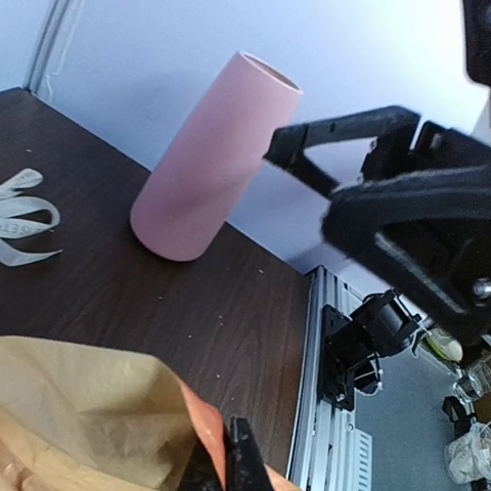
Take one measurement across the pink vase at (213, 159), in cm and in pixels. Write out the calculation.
Actual size ≈ 10.2 cm
Endpoints: (175, 135), (248, 182)
Size in the image = √((248 - 175)² + (182 - 135)²) = 87 px
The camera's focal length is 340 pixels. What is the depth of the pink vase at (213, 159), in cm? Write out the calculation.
Depth = focal length · actual size / size in the image = 340 · 10.2 / 87 = 39.9 cm
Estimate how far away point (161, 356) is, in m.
0.363
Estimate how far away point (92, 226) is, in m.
0.434
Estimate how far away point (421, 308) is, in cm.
10.0
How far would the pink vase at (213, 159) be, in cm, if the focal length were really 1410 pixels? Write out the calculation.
Depth = focal length · actual size / size in the image = 1410 · 10.2 / 87 = 165.3 cm
